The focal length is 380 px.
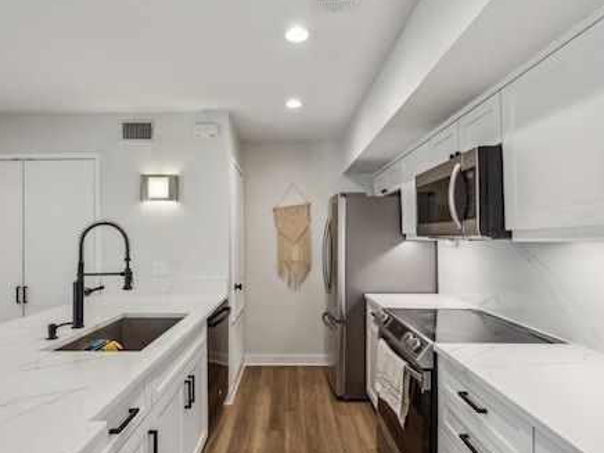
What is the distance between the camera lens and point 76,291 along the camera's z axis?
1737 millimetres

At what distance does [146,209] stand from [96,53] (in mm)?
1394

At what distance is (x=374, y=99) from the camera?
9.16 ft

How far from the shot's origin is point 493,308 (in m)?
2.39

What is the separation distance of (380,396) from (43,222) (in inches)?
128

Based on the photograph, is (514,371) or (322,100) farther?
(322,100)

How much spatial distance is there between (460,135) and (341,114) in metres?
1.62

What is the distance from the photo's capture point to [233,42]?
89.6 inches

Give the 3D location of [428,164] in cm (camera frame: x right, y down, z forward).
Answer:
(85, -41, 261)

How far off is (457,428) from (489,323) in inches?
31.6

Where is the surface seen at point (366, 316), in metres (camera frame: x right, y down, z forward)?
(0.55, 0.78, 3.24)

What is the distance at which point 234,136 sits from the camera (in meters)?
3.86

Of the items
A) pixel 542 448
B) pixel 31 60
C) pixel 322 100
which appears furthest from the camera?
pixel 322 100

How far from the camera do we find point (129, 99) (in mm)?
3127

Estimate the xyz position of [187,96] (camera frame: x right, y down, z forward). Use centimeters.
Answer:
(-94, -106, 309)

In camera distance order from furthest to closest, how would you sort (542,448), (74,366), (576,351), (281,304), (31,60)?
(281,304), (31,60), (576,351), (74,366), (542,448)

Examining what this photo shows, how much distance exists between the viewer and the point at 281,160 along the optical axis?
444cm

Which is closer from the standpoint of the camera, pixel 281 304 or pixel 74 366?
pixel 74 366

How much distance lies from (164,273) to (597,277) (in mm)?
3030

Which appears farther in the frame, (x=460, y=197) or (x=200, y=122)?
(x=200, y=122)

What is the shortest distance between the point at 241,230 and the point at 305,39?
233 centimetres

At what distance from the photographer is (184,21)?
206 centimetres

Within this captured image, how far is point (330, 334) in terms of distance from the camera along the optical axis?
3768 millimetres
